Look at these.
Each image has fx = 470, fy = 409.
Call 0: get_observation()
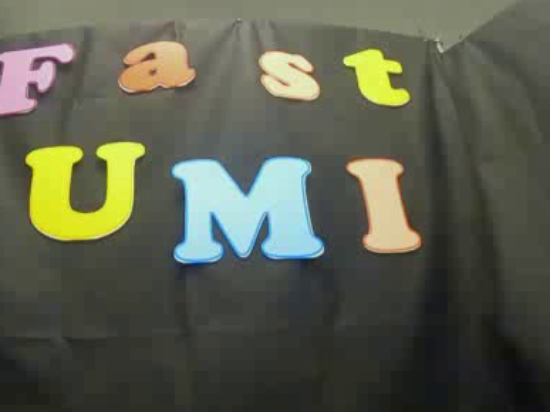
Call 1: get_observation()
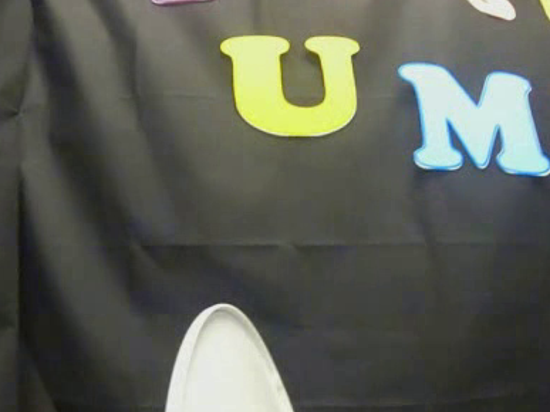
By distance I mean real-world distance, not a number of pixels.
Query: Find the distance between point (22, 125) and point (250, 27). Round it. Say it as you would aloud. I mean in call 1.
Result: Sixty centimetres.
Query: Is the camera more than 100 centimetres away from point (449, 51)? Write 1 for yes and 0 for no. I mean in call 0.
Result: 1
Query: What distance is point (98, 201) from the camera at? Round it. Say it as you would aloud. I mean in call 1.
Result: Ninety-seven centimetres.
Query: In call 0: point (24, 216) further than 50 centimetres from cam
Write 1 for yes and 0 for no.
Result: 1
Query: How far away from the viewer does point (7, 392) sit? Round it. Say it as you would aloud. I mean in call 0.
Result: Eighty-five centimetres.
